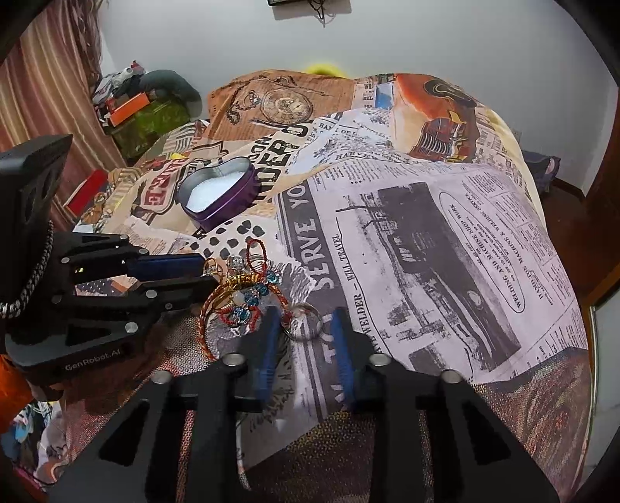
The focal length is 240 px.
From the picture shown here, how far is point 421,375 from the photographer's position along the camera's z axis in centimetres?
6.9

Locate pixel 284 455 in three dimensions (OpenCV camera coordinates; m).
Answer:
(-0.007, 0.077, 0.068)

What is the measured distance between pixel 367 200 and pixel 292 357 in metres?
0.138

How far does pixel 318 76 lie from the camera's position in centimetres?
57.8

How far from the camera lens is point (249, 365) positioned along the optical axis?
7.6cm

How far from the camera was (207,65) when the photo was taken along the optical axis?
1.095 m

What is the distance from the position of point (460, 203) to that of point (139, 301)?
26.3cm

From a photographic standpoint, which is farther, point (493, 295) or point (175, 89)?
point (175, 89)

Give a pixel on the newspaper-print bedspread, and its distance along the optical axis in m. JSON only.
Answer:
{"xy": [426, 232], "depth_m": 0.172}

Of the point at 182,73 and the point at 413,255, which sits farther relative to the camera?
the point at 182,73

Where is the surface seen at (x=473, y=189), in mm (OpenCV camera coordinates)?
(182, -71, 199)

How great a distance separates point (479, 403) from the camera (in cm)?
4.9

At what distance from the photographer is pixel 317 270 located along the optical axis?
15.2 centimetres

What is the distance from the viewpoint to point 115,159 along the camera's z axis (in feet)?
4.195

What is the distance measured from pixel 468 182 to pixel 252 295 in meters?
0.242

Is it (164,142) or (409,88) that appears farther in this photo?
(164,142)

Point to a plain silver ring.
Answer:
[306,321]

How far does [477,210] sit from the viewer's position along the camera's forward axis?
0.591 feet
